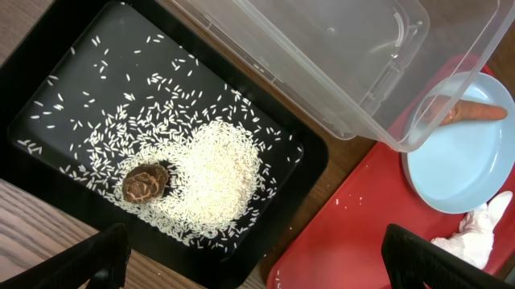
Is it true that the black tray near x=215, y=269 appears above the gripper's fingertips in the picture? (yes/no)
No.
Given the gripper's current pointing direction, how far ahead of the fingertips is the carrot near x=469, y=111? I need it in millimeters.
Approximately 234 millimeters.
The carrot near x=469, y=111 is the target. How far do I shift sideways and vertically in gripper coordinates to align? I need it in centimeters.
To line the gripper up with the carrot near x=469, y=111 in its own frame, it should move 26 centimeters to the right and 3 centimeters down.
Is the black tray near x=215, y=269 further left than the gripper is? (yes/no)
yes
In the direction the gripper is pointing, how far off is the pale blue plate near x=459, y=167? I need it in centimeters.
Roughly 24 centimeters ahead of the tips.
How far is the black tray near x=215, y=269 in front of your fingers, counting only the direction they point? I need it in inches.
Something like 5 inches.
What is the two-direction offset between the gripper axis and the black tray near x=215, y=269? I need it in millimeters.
In the tool frame, pointing the fingers straight at the black tray near x=215, y=269 calls for a shift of 45 millimeters to the left and 172 millimeters down.
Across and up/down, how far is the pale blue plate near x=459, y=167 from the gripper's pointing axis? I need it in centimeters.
It's 28 centimeters to the right and 11 centimeters down.
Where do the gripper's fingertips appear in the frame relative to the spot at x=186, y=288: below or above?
In the frame, the gripper's fingertips are above the spot at x=186, y=288.
